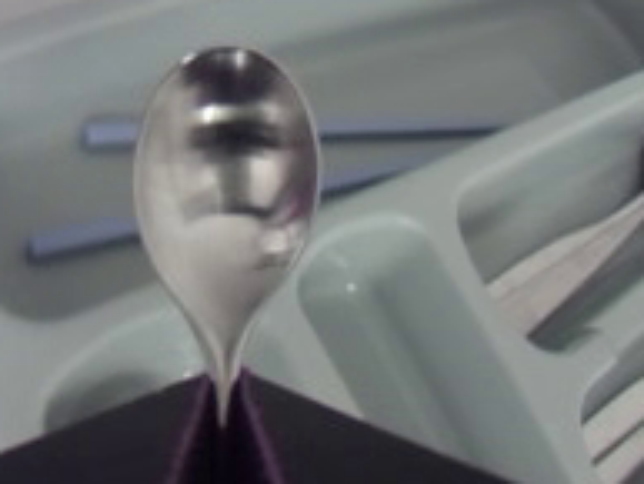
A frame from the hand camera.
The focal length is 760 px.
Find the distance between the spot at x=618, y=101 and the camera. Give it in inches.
9.9 in
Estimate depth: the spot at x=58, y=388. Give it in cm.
15.5 cm
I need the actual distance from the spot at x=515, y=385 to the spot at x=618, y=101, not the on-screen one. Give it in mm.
119 mm
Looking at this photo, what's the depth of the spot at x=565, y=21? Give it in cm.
35.7 cm
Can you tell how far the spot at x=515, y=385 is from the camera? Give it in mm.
188 mm
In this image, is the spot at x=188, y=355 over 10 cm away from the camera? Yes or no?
Yes
